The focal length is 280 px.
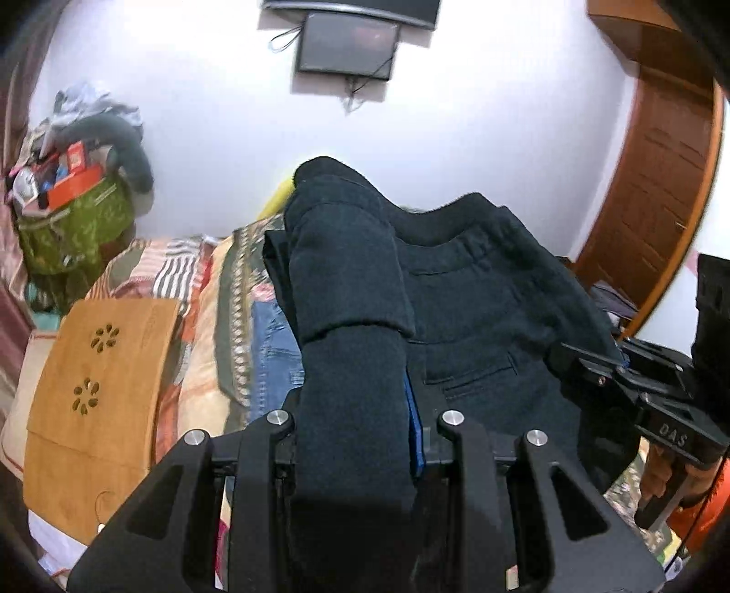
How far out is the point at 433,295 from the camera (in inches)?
6.27

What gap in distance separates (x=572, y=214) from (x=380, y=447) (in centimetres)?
243.7

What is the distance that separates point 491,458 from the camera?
6.1cm

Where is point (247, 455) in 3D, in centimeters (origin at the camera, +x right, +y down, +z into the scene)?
(-3.1, 4.3, 6.0)

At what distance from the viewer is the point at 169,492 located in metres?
0.045

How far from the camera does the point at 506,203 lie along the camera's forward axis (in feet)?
5.105

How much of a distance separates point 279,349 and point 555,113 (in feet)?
6.251

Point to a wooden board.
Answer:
[101, 392]

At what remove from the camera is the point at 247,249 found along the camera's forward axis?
56.9 cm

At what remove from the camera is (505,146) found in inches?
50.69

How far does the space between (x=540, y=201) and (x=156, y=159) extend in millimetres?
2287

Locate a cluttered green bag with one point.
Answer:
[73, 219]

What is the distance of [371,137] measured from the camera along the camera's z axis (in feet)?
3.819

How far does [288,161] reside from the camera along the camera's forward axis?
1.157 meters

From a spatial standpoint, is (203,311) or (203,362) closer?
(203,362)

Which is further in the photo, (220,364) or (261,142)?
(261,142)

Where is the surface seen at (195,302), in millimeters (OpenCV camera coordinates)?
(-401, 21, 574)

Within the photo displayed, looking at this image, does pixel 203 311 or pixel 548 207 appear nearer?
pixel 203 311

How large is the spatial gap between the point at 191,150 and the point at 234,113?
0.265 metres
